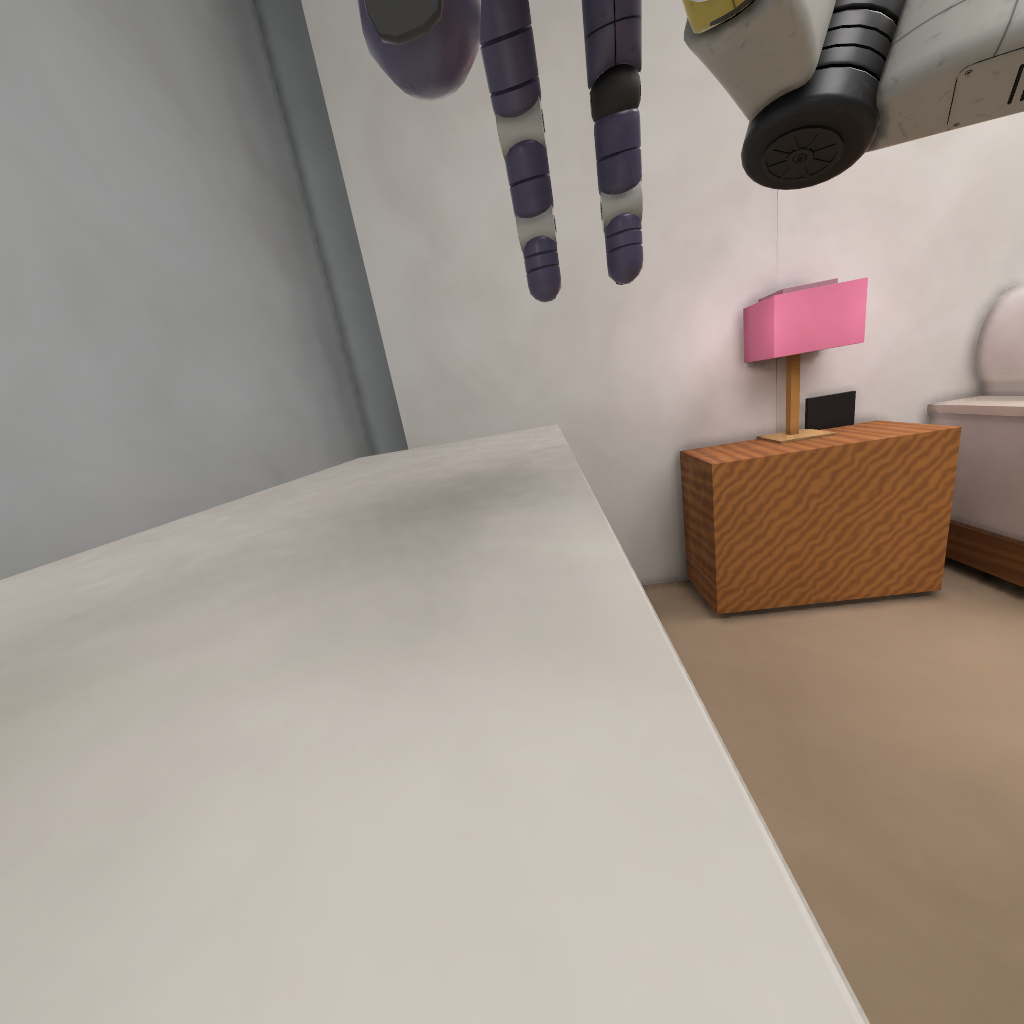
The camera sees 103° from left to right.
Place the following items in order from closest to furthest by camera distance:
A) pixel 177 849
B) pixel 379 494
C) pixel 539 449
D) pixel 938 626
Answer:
pixel 177 849
pixel 379 494
pixel 539 449
pixel 938 626

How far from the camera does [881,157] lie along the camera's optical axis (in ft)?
4.088

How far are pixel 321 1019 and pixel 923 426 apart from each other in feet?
5.898

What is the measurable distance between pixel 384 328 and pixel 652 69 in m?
1.159

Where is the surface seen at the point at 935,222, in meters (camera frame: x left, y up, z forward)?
(-1.356, 0.927, 1.282)

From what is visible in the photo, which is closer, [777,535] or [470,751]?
[470,751]

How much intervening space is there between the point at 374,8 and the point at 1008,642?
1746mm

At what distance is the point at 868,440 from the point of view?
119.5 cm

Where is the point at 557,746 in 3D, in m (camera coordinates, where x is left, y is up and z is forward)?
(-0.014, -0.071, 0.122)

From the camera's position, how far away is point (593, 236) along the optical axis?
1.361m

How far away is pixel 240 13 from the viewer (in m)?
1.376

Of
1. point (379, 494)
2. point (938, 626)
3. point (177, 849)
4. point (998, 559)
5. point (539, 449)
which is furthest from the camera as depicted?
point (998, 559)

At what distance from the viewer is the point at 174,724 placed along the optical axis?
16.4 cm

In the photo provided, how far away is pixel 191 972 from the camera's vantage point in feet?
0.275

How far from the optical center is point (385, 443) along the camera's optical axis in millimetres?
1884

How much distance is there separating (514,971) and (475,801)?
0.119ft

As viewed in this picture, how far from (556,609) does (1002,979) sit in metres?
0.916

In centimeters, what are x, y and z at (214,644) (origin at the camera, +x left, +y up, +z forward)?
(16.8, -7.5, 22.6)

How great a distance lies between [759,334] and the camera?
4.302 feet

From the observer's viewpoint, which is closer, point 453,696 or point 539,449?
point 453,696

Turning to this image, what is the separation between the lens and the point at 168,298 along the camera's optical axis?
3.094 ft

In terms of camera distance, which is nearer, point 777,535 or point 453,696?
point 453,696

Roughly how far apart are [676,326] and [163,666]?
1610 millimetres
